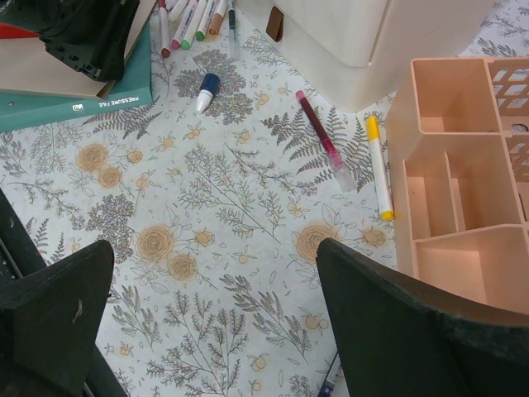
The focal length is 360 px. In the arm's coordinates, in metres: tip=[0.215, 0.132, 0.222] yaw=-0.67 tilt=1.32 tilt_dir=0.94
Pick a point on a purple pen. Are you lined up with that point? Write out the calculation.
Purple pen: at (340, 171)
Where the gripper would land, going straight down: (251, 316)
Gap right in the picture ≈ 0.104 m
Gap up in the picture ≈ 0.146 m
Picture right, in the arm's axes = (cos(yaw), sin(yaw)) = (cos(-0.67), sin(-0.67)) = (0.784, -0.621)
Picture up, in the arm's axes = (-sin(yaw), cos(yaw)) = (0.621, 0.784)
Move = gap right * picture right + gap up * picture up = 0.104 * (0.784, -0.621) + 0.146 * (0.621, 0.784) = (0.172, 0.050) m
Goal = tip + move = (0.215, 0.132) + (0.172, 0.050) = (0.387, 0.182) m
Length of the move = sqrt(0.172^2 + 0.050^2) = 0.179 m
Lined up (within 0.02 m)? 0.179 >= 0.02, so no
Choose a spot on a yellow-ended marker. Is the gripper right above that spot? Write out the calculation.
Yellow-ended marker: at (372, 126)
Where the gripper would land, going straight down: (251, 316)
Gap right in the picture ≈ 0.145 m
Gap up in the picture ≈ 0.198 m
Picture right, in the arm's axes = (cos(yaw), sin(yaw)) = (cos(-0.67), sin(-0.67)) = (0.784, -0.621)
Picture up, in the arm's axes = (-sin(yaw), cos(yaw)) = (0.621, 0.784)
Move = gap right * picture right + gap up * picture up = 0.145 * (0.784, -0.621) + 0.198 * (0.621, 0.784) = (0.237, 0.065) m
Goal = tip + move = (0.215, 0.132) + (0.237, 0.065) = (0.452, 0.197) m
Length of the move = sqrt(0.237^2 + 0.065^2) = 0.246 m
Lined up (within 0.02 m)? 0.246 >= 0.02, so no
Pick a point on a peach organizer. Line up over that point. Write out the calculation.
Peach organizer: at (474, 119)
Where the gripper would land, going straight down: (251, 316)
Gap right in the picture ≈ 0.221 m
Gap up in the picture ≈ 0.162 m
Picture right, in the arm's axes = (cos(yaw), sin(yaw)) = (cos(-0.67), sin(-0.67)) = (0.784, -0.621)
Picture up, in the arm's axes = (-sin(yaw), cos(yaw)) = (0.621, 0.784)
Move = gap right * picture right + gap up * picture up = 0.221 * (0.784, -0.621) + 0.162 * (0.621, 0.784) = (0.274, -0.010) m
Goal = tip + move = (0.215, 0.132) + (0.274, -0.010) = (0.489, 0.122) m
Length of the move = sqrt(0.274^2 + (-0.010)^2) = 0.274 m
Lined up to begin with (within 0.02 m)? 0.274 >= 0.02, so no
